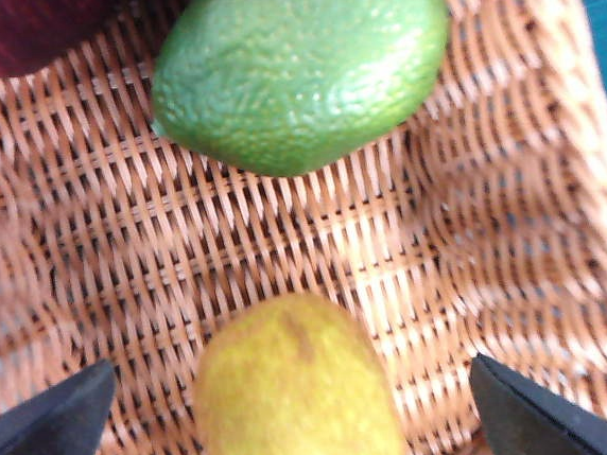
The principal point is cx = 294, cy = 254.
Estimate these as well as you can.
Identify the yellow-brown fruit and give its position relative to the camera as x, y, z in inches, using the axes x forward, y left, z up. 5.0, 0.0, -1.6
